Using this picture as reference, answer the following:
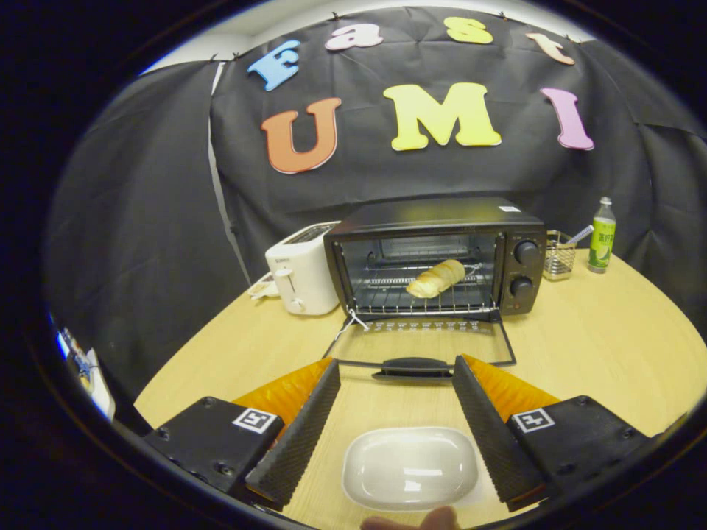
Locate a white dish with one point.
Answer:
(409, 468)

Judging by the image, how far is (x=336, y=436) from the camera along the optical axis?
222 millimetres

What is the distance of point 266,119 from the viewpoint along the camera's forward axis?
2.372ft

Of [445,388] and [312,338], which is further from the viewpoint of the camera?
[312,338]

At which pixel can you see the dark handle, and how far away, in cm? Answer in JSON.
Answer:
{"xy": [412, 366], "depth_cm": 25.7}

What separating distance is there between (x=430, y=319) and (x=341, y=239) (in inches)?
8.68

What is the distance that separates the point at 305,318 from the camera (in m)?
0.49

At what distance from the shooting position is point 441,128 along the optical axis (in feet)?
1.94

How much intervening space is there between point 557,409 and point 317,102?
0.97 meters

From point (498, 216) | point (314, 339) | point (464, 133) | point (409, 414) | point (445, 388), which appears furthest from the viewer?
point (464, 133)

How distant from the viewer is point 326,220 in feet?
2.63

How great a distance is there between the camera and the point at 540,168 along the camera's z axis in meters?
0.52

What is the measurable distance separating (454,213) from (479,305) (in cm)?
18.0

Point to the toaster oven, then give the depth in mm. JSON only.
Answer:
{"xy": [437, 254], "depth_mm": 548}

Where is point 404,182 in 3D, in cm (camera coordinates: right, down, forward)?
(14.6, -29.2, 68.4)

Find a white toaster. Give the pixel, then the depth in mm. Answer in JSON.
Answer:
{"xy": [300, 277], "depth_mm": 446}

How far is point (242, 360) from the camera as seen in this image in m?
0.39

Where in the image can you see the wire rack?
[412,305]

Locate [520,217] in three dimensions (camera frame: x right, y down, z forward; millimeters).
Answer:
(236, -84, 281)

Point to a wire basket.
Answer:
(559, 259)

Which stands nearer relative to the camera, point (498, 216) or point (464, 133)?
point (498, 216)

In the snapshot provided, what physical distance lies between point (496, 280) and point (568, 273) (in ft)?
0.84

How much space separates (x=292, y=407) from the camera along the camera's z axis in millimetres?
88
